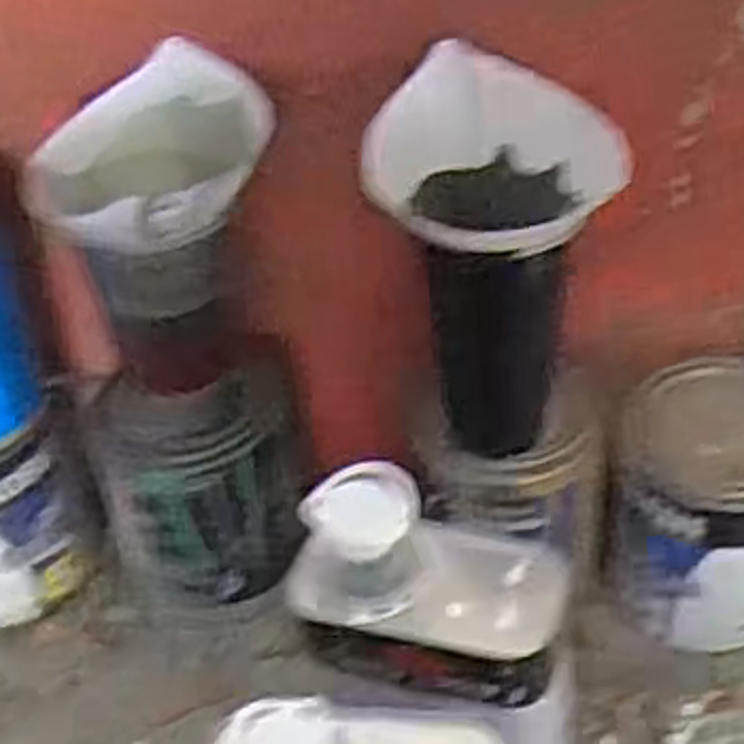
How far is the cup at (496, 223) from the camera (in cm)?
61.7
